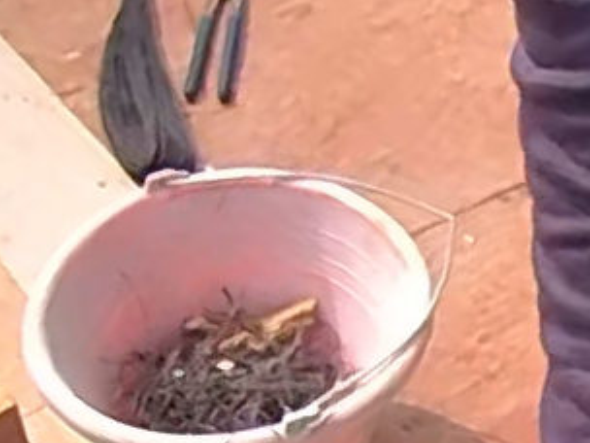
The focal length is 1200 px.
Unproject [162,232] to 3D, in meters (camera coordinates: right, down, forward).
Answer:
(-0.093, 0.007, 0.842)

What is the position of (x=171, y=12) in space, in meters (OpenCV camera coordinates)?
(-0.136, -0.228, 1.351)

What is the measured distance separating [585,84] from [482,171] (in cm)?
81.5

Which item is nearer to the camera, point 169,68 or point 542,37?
point 542,37

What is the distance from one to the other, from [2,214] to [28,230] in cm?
3.5

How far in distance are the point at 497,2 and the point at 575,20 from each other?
107.9 centimetres

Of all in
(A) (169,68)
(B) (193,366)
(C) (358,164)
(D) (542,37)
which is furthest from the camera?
(A) (169,68)

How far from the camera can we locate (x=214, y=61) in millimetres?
1270

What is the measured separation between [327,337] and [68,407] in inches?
8.60

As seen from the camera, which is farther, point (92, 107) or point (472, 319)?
point (92, 107)

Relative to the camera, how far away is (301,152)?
3.780 feet

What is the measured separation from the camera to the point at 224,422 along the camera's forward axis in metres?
0.778

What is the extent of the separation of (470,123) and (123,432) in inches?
23.04

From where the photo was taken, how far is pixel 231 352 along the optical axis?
2.725 ft

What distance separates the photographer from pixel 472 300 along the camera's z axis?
0.976 metres

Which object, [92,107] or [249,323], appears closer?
[249,323]

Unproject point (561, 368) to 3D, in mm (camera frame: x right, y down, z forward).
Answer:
(67, 37, 306)

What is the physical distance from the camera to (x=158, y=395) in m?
0.809

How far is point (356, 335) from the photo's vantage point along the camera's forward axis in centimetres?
83.8

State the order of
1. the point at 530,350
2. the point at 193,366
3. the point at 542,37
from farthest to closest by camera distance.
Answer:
the point at 530,350, the point at 193,366, the point at 542,37

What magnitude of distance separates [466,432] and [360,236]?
0.174 metres

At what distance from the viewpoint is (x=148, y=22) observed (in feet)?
4.350

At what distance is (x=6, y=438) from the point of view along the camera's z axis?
2.759 feet
